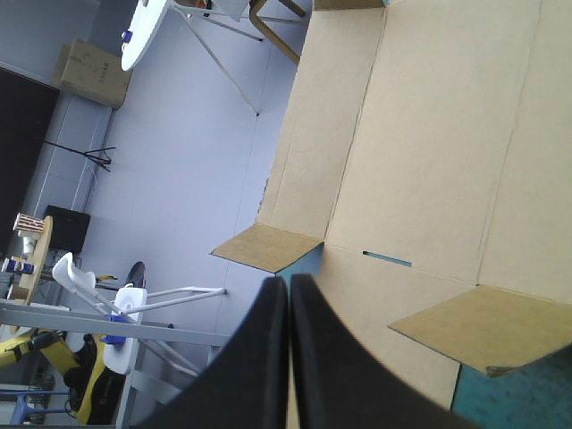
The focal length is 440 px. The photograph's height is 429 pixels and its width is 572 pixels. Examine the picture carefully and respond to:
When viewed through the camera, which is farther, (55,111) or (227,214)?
(55,111)

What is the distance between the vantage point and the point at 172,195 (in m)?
3.475

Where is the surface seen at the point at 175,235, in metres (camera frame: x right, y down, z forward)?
(-0.776, 0.314, 3.199)

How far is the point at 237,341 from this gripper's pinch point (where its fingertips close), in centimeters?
3.8

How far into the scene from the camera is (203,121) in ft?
11.163

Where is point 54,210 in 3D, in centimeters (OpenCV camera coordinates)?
(-265.4, 21.3, 519.3)

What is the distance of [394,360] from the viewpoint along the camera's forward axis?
1.215ft

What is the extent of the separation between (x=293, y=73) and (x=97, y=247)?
3.308 m

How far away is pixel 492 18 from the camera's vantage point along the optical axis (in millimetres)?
391

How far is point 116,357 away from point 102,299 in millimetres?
347

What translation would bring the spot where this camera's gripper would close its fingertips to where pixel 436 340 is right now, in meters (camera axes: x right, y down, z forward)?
(0.086, 0.053, 0.133)

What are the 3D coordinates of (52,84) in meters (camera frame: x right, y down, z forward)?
(-2.976, -1.393, 5.763)

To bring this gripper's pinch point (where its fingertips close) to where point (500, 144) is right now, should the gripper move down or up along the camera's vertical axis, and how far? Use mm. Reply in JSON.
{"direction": "up", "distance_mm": 69}

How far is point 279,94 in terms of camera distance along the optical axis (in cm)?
259.2

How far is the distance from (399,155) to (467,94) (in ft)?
0.267

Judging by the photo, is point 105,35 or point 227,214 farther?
point 105,35

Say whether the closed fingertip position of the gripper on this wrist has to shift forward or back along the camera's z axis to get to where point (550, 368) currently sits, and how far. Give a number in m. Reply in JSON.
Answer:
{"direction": "forward", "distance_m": 0.157}

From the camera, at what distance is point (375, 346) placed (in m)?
0.390

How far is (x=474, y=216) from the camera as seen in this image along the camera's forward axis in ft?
1.148

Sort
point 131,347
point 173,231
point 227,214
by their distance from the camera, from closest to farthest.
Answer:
point 131,347 → point 227,214 → point 173,231

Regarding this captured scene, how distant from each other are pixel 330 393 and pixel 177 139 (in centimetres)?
384.9

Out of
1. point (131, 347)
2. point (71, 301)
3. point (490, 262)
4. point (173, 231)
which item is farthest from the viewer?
point (71, 301)

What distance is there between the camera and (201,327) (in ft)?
8.241

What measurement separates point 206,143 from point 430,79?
290.2cm

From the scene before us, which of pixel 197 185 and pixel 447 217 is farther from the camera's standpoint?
pixel 197 185

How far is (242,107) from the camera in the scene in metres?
2.927

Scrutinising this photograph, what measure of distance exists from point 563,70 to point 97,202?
5.619 meters
